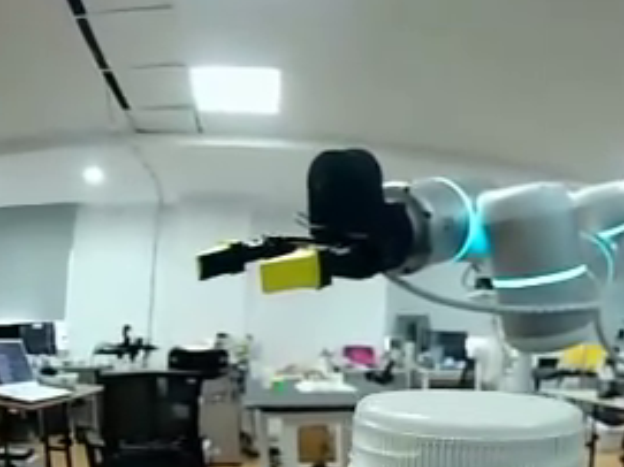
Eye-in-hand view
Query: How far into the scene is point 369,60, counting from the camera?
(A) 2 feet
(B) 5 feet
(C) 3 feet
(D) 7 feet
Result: D
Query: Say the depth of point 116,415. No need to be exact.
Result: 5 feet
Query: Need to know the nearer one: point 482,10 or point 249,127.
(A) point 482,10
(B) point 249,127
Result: A
